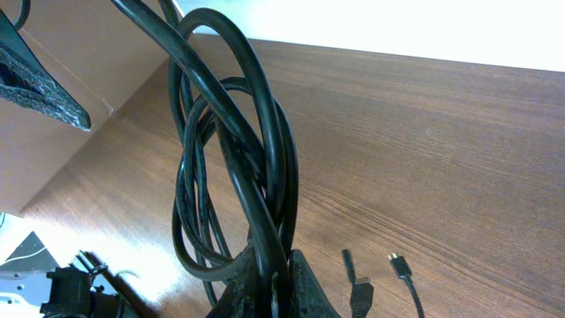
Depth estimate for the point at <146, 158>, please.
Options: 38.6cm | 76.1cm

76.1cm

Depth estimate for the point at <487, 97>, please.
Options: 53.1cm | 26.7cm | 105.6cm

53.1cm

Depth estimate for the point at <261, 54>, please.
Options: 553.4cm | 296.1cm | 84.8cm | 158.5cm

84.8cm

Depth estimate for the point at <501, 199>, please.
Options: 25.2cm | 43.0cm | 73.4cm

43.0cm

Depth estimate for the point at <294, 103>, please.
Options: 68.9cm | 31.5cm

68.9cm

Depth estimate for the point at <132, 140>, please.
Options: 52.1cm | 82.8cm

82.8cm

